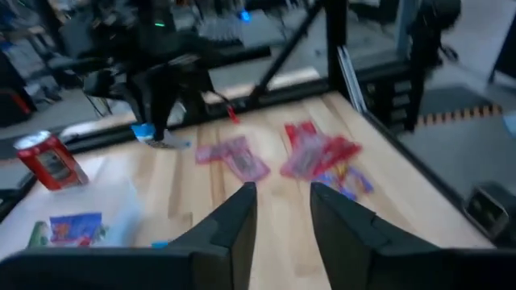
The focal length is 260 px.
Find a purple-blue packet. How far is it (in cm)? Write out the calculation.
Location: (74, 228)
Edges: (51, 230), (101, 225)
Apparent size = √((101 - 51)² + (230 - 225)²) = 50 px
Physical size ≈ 7.3 cm
Depth = focal length × physical size / apparent size = 260 × 7.3 / 50 = 38.0 cm
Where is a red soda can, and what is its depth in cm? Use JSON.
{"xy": [43, 153], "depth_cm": 45.3}
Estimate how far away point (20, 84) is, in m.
3.265
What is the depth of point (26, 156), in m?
0.445
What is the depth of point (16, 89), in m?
3.185
